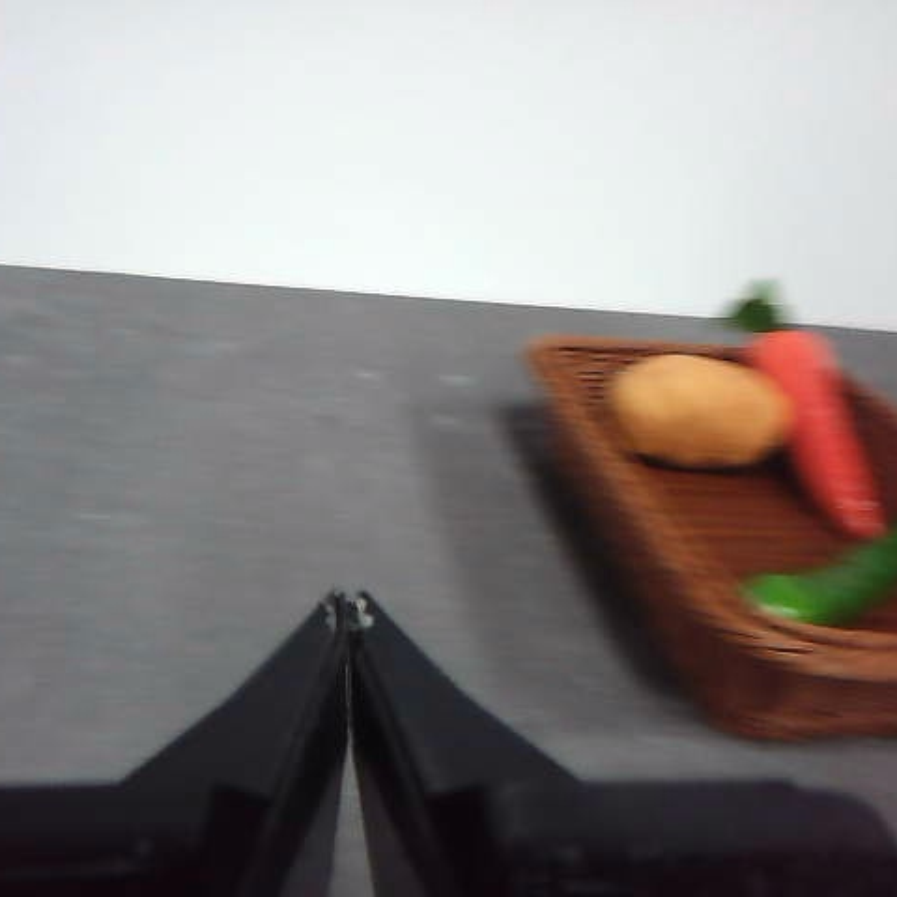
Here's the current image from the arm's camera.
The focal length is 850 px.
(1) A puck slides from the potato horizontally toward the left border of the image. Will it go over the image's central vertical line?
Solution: yes
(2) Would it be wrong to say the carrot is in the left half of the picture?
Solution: yes
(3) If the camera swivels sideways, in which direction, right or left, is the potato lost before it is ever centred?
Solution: left
